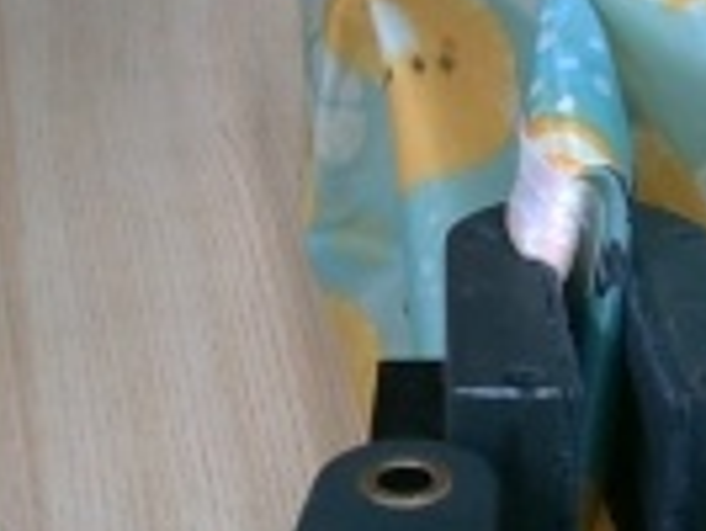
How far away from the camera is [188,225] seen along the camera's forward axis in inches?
8.80

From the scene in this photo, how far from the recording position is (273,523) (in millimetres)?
185

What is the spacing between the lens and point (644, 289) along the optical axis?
9.0 cm

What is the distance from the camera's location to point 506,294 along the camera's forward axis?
3.57 inches

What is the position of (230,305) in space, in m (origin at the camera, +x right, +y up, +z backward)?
(-0.021, -0.007, -0.211)

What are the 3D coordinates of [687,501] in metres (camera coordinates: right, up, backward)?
(0.023, -0.016, -0.076)

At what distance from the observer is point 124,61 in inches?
9.87

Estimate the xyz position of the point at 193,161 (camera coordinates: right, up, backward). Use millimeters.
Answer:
(-31, 21, -232)

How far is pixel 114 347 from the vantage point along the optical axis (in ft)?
0.683

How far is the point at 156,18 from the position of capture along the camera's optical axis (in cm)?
25.8

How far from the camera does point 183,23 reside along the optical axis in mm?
256

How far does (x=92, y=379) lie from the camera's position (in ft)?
0.672
